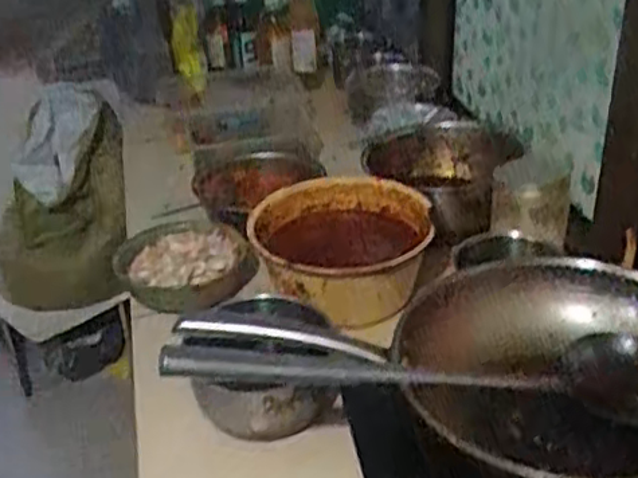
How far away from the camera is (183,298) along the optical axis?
3.554 ft

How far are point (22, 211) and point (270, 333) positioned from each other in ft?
4.710

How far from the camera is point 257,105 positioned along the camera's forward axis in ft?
5.092

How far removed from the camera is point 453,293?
89.7cm

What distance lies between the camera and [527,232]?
1067 millimetres

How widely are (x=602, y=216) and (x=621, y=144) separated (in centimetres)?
11.7

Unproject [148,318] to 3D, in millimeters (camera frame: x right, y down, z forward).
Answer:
(-238, 112, 1117)

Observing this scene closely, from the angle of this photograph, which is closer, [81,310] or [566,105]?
[566,105]

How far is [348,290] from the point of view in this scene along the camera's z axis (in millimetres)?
1018

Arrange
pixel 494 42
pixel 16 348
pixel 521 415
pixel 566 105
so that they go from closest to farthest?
pixel 521 415, pixel 566 105, pixel 494 42, pixel 16 348

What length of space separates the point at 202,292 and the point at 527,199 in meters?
0.453

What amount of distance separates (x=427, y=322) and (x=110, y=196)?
1.512 m

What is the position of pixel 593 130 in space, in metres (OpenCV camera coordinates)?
(0.395, -0.156, 1.133)

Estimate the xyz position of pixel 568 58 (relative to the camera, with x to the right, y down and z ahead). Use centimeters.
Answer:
(39.6, -28.6, 124.6)

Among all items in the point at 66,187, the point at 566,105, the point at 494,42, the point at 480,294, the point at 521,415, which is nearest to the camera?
the point at 521,415

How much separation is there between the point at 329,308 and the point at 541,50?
60.9 centimetres

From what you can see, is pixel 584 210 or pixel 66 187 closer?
pixel 584 210

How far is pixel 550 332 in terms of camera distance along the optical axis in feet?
2.917

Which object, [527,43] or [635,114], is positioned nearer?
[635,114]

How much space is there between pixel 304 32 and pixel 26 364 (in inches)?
49.51

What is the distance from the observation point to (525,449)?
0.813 m

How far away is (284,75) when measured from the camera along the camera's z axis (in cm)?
232.1

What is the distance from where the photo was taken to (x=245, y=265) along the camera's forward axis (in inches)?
43.94
